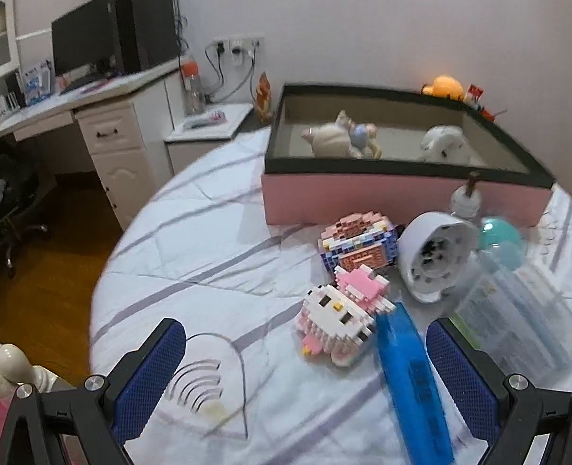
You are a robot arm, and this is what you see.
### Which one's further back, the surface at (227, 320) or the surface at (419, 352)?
surface at (227, 320)

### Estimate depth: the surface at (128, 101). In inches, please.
32.6

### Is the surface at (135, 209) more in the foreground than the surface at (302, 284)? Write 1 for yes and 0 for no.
0

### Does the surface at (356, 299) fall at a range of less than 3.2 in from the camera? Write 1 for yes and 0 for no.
0

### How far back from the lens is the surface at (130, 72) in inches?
36.7

